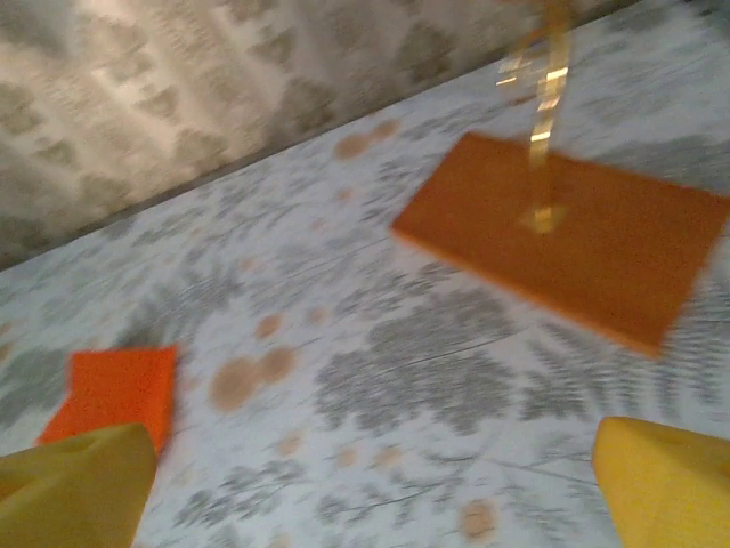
> Give the pixel coordinates of the board.
(x=565, y=234)
